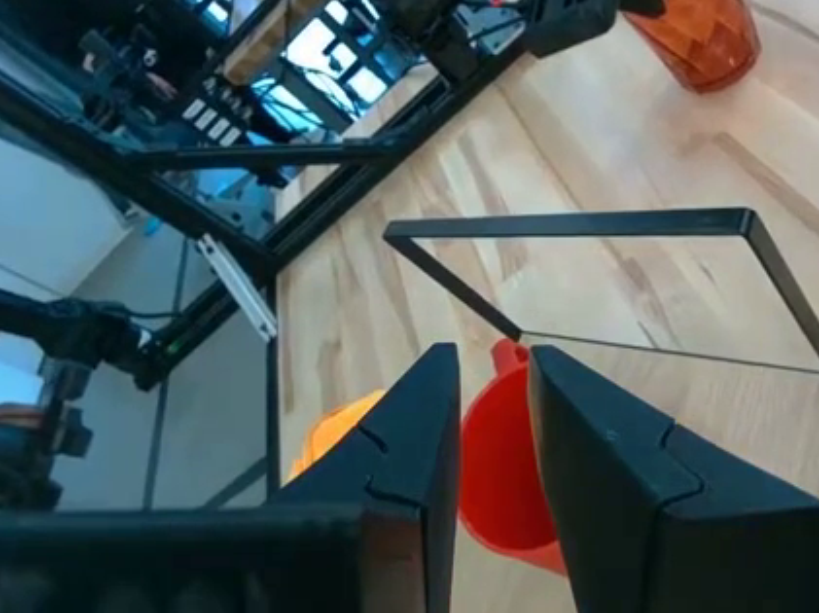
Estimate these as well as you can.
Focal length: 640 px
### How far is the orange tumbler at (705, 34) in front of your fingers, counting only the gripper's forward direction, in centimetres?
39.4

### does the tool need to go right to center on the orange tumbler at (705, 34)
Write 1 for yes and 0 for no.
1

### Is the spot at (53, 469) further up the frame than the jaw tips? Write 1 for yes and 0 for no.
0

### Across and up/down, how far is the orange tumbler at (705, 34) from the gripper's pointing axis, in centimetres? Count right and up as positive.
[17.6, 5.0]

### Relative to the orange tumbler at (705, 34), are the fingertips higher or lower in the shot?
lower

